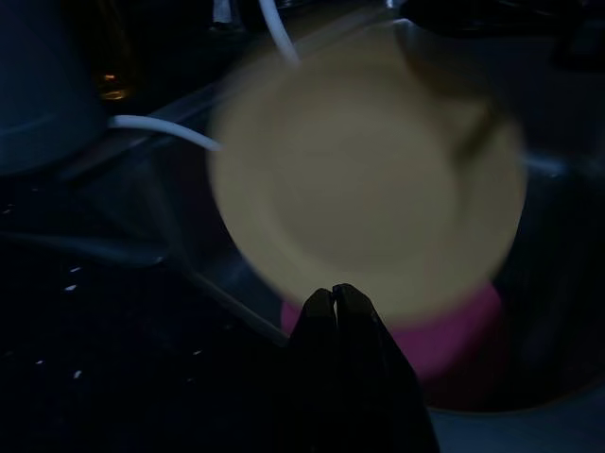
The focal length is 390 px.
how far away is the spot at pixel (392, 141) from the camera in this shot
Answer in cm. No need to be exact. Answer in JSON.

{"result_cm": 23}

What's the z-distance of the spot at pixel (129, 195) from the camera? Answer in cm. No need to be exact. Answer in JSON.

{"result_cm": 31}

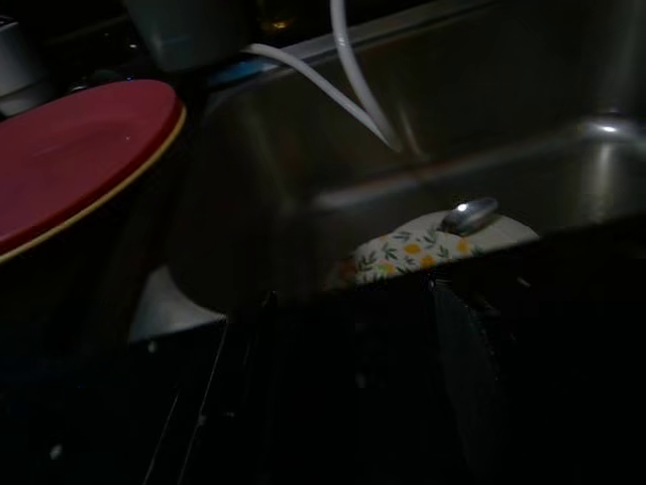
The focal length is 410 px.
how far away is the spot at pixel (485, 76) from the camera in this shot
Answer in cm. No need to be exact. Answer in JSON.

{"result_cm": 46}

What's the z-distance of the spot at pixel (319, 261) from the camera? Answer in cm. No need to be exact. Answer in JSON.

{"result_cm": 46}

